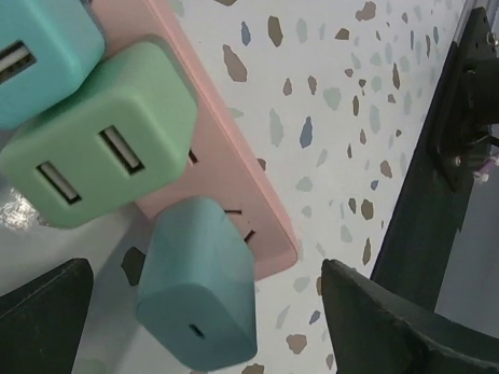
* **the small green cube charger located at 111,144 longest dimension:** 50 millimetres.
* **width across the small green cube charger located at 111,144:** 26 millimetres.
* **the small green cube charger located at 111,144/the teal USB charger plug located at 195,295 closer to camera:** The small green cube charger.
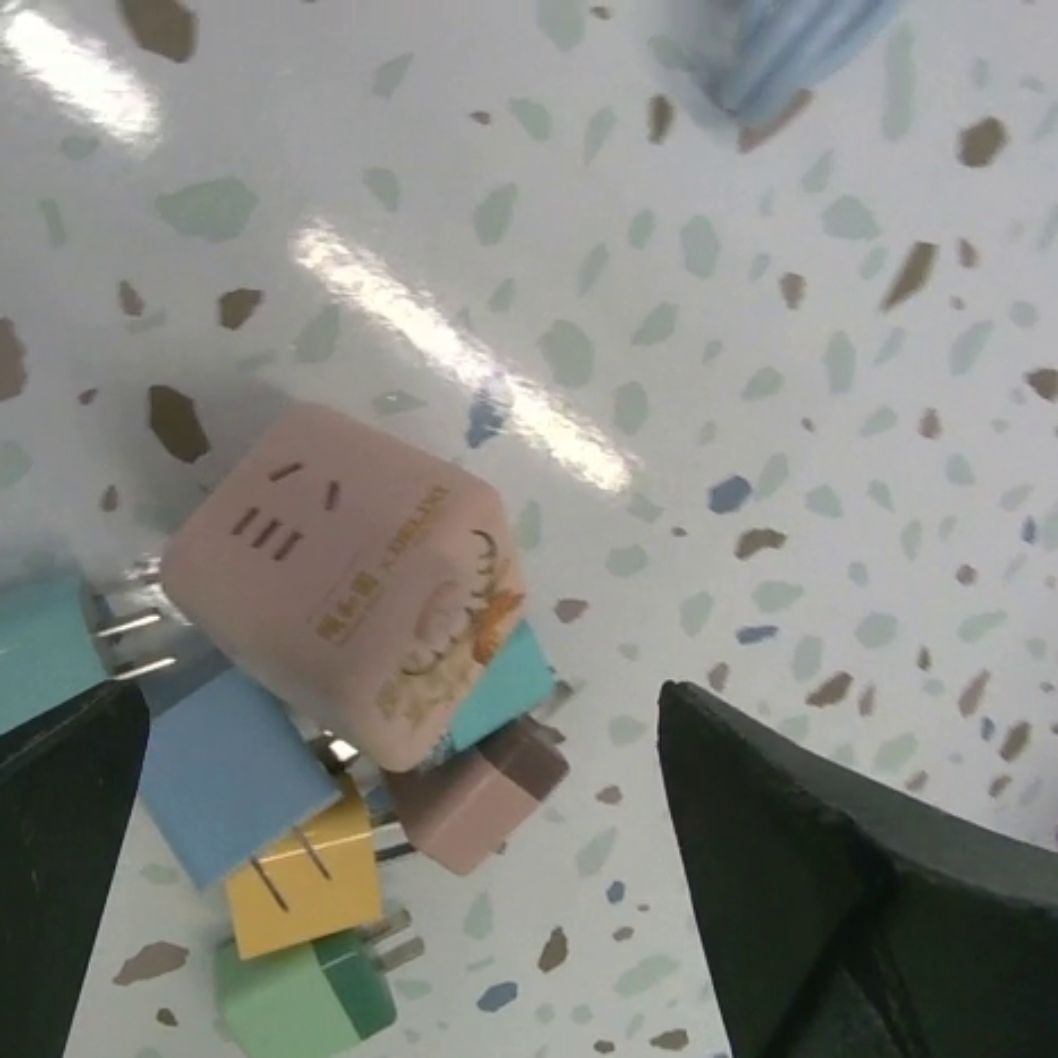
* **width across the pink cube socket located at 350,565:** 71 millimetres.
